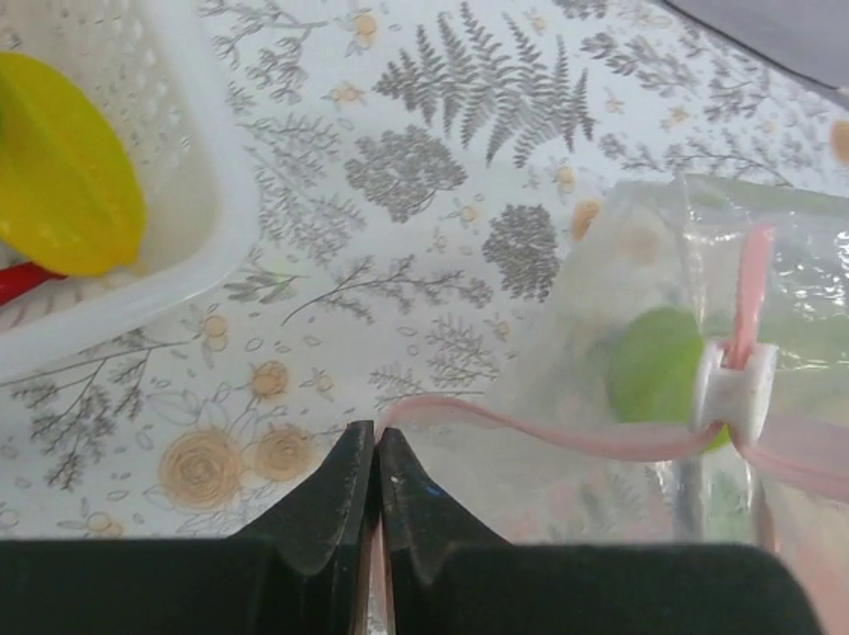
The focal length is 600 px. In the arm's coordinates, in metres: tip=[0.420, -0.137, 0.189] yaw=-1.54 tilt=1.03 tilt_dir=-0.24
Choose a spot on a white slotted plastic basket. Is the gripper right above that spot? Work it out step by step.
White slotted plastic basket: at (139, 56)
Where the gripper would land: (246, 431)
Error right in the image ≈ -0.059 m
Error up in the image ≈ 0.134 m
Image right, in the arm's axes = (cos(yaw), sin(yaw)) = (cos(-1.54), sin(-1.54)) = (0.031, -1.000)
Image up, in the arm's axes = (-sin(yaw), cos(yaw)) = (1.000, 0.031)
Move = error right × image right + error up × image up = -0.059 × (0.031, -1.000) + 0.134 × (1.000, 0.031) = (0.132, 0.063) m
Goal = tip + move = (0.420, -0.137) + (0.132, 0.063) = (0.552, -0.074) m
Length of the move = √(0.132² + 0.063²) = 0.146 m
Lined up (within 0.02 m)? 0.146 ≥ 0.02, so no
